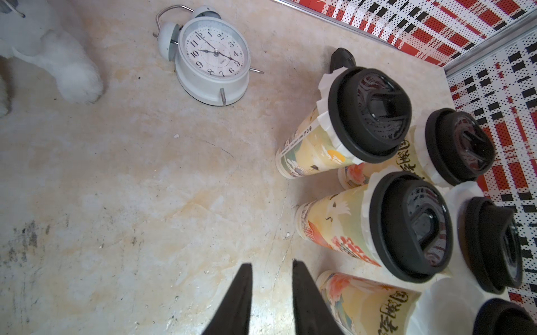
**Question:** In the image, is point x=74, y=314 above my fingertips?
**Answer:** No

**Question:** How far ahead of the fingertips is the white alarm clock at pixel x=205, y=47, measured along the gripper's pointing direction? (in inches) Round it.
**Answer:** About 10 inches

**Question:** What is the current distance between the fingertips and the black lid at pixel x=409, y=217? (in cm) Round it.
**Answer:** About 12 centimeters

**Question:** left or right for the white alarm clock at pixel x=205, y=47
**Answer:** Left

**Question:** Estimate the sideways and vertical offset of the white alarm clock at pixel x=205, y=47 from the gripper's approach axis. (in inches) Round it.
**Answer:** Left 4 inches and up 4 inches

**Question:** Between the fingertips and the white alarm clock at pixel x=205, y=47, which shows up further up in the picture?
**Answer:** The white alarm clock at pixel x=205, y=47

